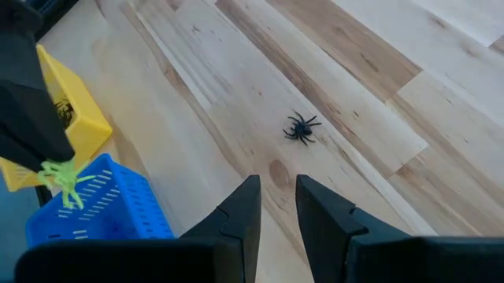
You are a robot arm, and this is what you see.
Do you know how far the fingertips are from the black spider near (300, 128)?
136 millimeters
